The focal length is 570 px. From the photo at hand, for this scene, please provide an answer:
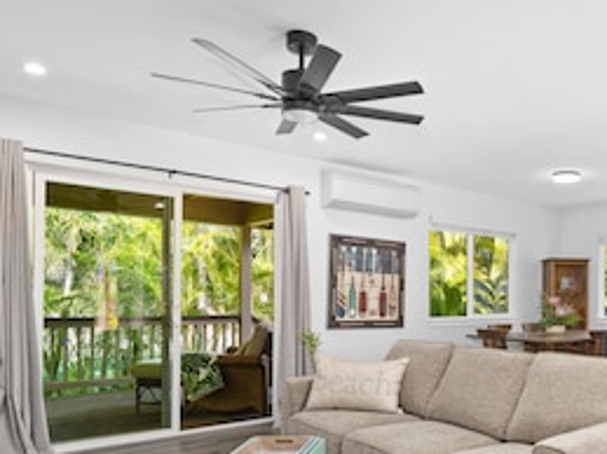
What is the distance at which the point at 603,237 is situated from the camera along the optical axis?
688 centimetres

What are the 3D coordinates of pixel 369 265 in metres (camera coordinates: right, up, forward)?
(0.71, -0.41, 5.92)

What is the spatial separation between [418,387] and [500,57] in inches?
77.2

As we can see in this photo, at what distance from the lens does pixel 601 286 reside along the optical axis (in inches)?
270

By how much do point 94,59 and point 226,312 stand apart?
379 centimetres

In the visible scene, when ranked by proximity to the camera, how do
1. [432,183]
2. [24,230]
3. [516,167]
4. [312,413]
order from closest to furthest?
[312,413]
[24,230]
[516,167]
[432,183]

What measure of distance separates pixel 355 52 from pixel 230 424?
342 cm

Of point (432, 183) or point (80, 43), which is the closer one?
point (80, 43)

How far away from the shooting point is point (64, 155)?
4.78 m

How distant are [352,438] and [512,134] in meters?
2.92

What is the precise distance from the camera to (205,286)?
23.2 ft

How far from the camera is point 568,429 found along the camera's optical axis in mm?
2180

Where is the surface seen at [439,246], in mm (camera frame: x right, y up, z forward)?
(1628, -238, 6637)

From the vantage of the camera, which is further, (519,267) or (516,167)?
(519,267)

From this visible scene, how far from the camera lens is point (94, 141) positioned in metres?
4.91

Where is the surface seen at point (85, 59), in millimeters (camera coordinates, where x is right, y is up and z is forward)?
(-1110, 883, 3902)

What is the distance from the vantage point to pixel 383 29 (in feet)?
10.0

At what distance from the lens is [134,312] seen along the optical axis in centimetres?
508

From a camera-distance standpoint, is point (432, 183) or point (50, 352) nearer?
point (50, 352)

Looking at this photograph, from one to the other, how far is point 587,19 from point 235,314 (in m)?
5.41

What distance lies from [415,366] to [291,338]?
1.92 meters

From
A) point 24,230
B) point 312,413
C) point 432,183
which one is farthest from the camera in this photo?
point 432,183

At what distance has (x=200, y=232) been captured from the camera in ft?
24.4
